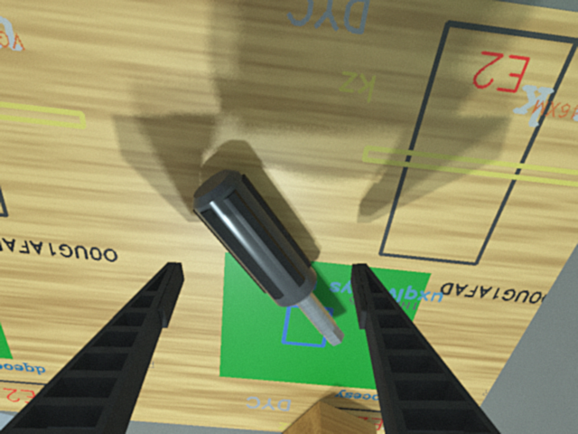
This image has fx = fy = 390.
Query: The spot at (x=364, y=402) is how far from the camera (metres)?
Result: approx. 0.254 metres
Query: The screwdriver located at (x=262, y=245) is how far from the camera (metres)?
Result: approx. 0.163 metres
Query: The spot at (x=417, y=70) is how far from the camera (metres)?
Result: approx. 0.150 metres
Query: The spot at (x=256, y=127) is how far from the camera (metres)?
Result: approx. 0.162 metres
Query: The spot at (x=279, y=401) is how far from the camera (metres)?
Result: approx. 0.255 metres
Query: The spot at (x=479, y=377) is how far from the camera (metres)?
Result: approx. 0.241 metres
